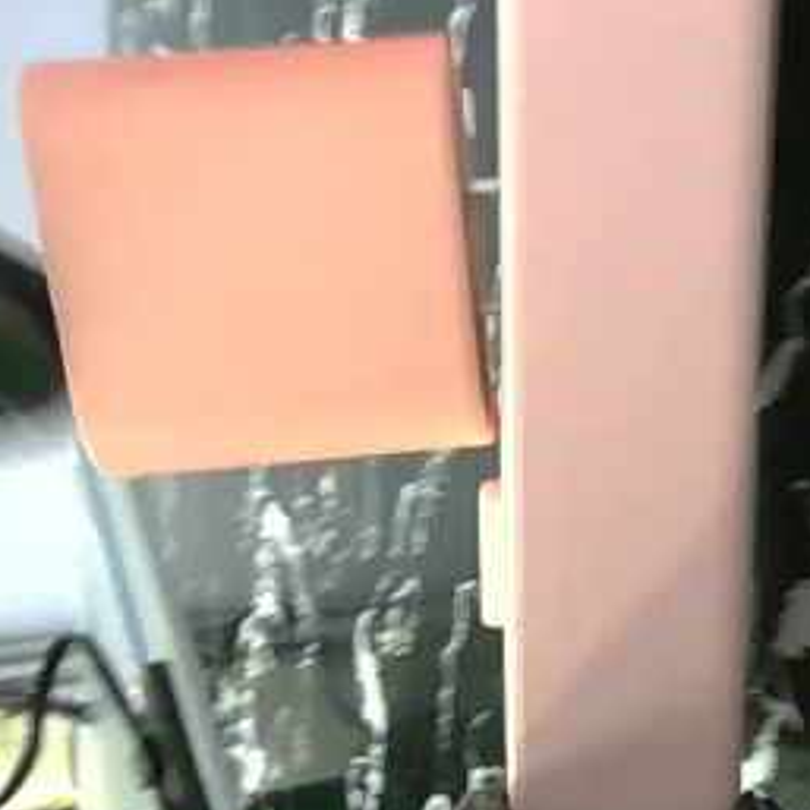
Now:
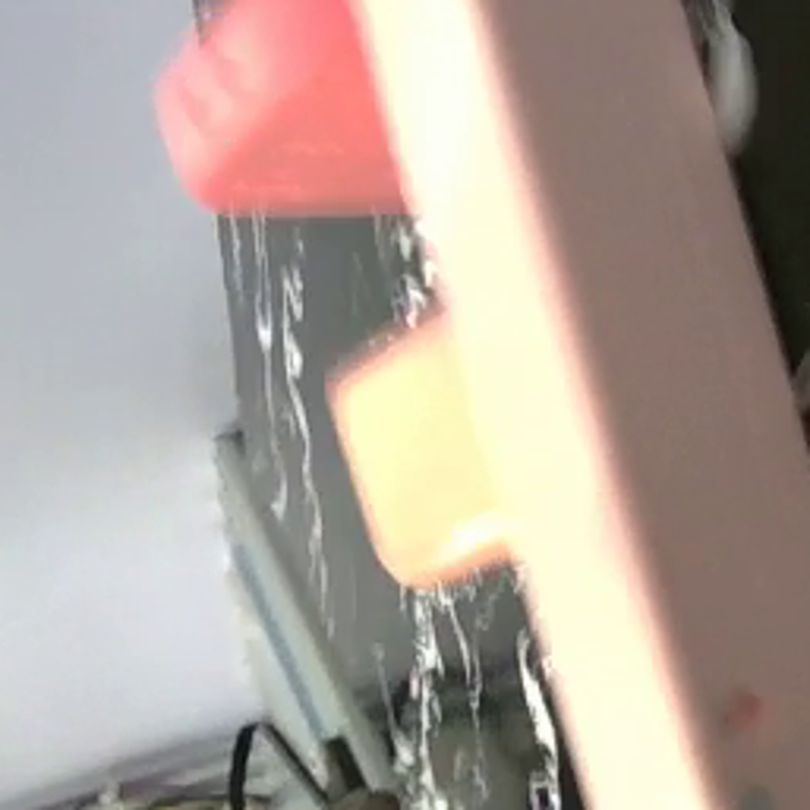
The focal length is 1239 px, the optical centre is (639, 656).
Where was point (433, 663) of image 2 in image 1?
[269, 610]
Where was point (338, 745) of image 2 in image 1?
[159, 672]
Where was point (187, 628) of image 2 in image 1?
[18, 518]
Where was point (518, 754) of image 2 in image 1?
[343, 725]
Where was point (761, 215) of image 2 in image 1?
hidden
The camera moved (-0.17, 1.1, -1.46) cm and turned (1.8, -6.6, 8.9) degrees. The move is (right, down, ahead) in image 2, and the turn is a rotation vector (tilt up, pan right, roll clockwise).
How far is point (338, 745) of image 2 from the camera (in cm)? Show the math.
Same point in image 1: (159, 672)
Lens distortion: small
Without the rotation = (159, 672) rotated by (-1.8, 6.6, -8.9) degrees = (326, 770)
Disparity in y = 770 - 745 = 25 px
Pixels from centre = 770 - 656 = 114 px
Depth = (focal length × move down - pixels from centre × move ahead) / disparity = (1239 × 1.1 - 114 × (-1.46)) / 25 = (1362.9 - (-166.44)) / 25 = 1529.34 / 25 = 61.2 cm
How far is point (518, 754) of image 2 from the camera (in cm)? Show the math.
Same point in image 1: (343, 725)
Lens distortion: small
Without the rotation = (343, 725) rotated by (-1.8, 6.6, -8.9) degrees = (506, 796)
Disparity in y = 796 - 754 = 42 px
Pixels from centre = 796 - 656 = 140 px
Depth = (focal length × move down - pixels from centre × move ahead) / disparity = (1239 × 1.1 - 140 × (-1.46)) / 42 = (1362.9 - (-204.4)) / 42 = 1567.3 / 42 = 37.3 cm
